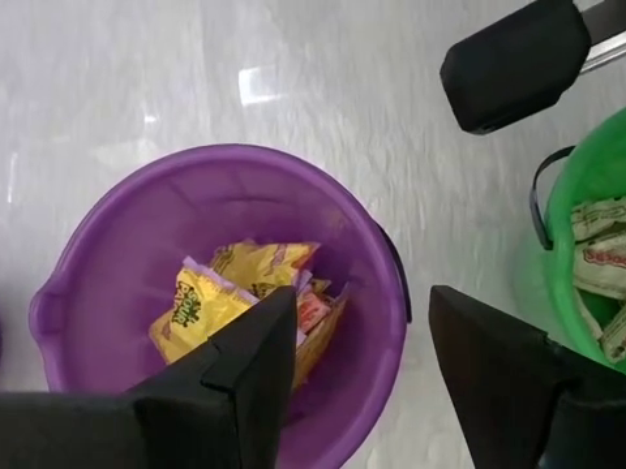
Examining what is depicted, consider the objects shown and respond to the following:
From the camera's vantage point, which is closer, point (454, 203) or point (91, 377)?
point (91, 377)

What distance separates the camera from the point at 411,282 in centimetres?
31.9

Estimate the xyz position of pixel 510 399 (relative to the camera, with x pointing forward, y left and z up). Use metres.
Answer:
(0.067, -0.032, -0.027)

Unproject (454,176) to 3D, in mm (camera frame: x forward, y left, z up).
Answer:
(332, -112, 46)

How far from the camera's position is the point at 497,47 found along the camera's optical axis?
0.12 meters

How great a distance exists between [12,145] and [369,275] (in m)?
0.34

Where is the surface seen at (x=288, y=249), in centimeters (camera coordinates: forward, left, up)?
(26.6, 1.5, -0.9)

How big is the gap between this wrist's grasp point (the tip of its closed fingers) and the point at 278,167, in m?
0.12

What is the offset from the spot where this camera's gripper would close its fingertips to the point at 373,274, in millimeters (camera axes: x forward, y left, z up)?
(89, -15, 2)

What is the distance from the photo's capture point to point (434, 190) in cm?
33.1

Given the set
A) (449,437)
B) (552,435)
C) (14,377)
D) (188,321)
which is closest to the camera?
(552,435)

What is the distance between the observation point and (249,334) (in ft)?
0.26

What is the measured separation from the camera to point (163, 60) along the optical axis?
0.38 m

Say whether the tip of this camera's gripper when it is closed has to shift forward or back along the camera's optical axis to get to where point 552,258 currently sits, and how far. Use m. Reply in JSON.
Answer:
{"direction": "forward", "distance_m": 0.078}

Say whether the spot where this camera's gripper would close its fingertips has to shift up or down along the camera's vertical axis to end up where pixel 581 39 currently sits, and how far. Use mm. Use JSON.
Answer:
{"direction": "up", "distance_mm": 72}

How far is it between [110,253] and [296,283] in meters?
0.10

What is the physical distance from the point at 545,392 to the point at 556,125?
33.7 centimetres

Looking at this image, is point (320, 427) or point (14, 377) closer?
point (320, 427)

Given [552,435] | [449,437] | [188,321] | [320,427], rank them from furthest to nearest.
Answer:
[449,437], [188,321], [320,427], [552,435]

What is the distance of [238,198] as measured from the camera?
0.801 feet

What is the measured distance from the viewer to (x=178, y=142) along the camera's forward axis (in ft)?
1.18

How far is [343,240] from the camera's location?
0.740ft

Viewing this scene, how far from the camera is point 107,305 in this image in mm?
225

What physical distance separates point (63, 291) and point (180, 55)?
254 mm

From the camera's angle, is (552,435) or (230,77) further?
(230,77)

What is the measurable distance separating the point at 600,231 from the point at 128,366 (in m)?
0.31

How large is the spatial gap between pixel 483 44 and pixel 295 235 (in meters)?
0.17
